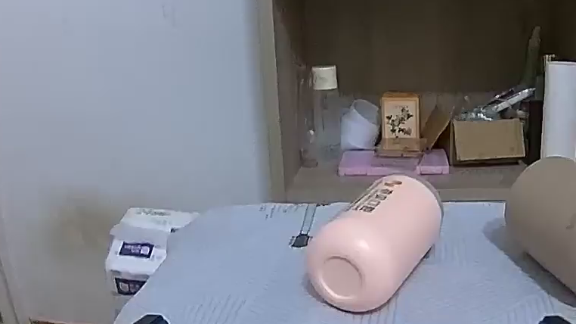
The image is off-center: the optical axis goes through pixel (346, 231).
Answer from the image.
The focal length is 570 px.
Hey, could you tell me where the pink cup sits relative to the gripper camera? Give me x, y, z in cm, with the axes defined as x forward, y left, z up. (32.7, -1.4, -3.2)
